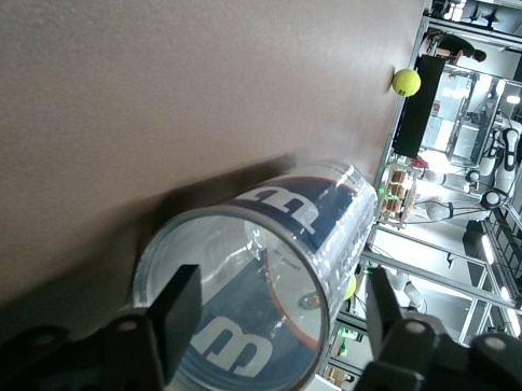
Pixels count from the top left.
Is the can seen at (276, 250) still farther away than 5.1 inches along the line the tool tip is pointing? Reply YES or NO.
NO
